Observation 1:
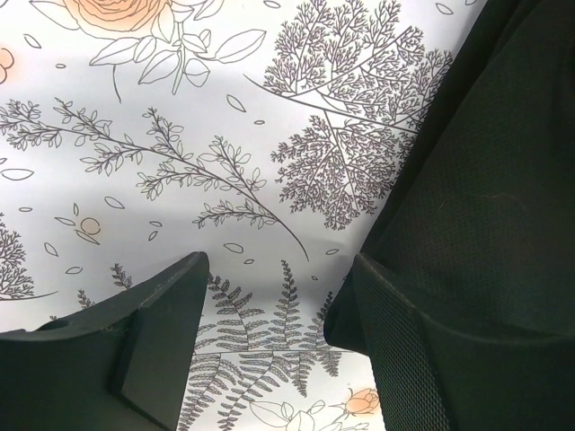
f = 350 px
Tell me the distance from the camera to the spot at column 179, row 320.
11.1 cm.
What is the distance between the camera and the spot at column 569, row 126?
15.2 cm.
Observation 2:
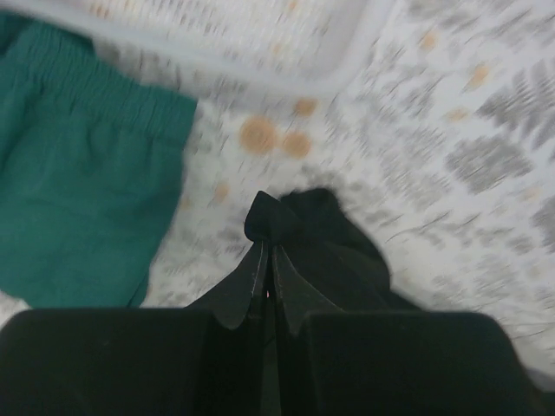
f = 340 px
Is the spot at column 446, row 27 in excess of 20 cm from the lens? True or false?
True.
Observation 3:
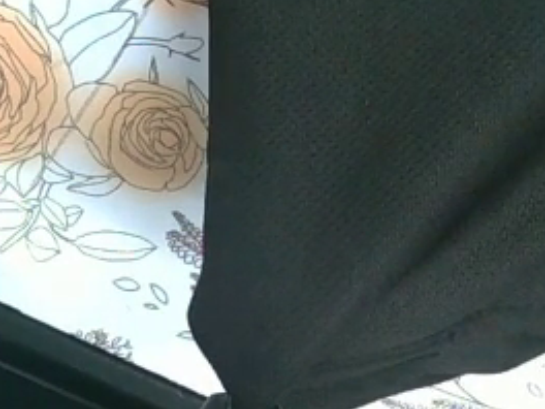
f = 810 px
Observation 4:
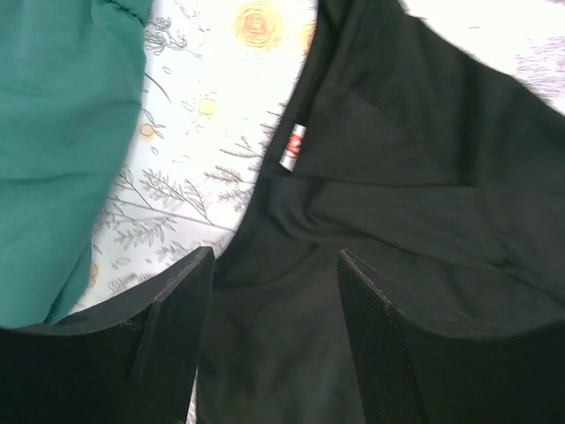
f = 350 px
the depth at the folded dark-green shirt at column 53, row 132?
17.6 cm.
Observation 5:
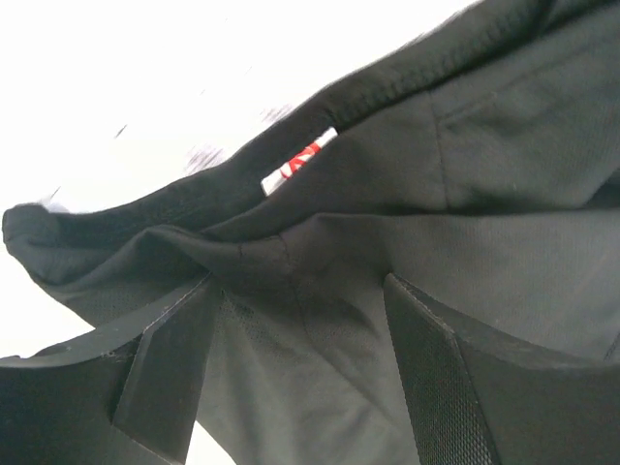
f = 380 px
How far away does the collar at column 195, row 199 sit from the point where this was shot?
13.0 cm.
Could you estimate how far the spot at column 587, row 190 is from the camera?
12.9 cm.
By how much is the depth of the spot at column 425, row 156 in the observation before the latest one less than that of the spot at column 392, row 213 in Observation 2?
9.0 cm.
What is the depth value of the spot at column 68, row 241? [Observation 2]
32.4 cm.
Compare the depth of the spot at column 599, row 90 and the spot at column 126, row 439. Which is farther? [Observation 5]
The spot at column 599, row 90.
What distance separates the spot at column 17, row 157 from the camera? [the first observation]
13.1 cm.
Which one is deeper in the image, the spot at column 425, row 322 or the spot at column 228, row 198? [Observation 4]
The spot at column 228, row 198.
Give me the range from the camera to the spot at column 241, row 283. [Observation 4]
22.8 cm.
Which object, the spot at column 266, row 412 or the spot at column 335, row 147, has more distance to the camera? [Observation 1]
The spot at column 266, row 412.
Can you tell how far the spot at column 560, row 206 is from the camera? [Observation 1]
16.4 cm.
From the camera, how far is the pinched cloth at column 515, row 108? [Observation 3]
17.7 cm.
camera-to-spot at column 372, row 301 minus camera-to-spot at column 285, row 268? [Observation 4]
-13.8 cm.
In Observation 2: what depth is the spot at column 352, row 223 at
33.2 cm.
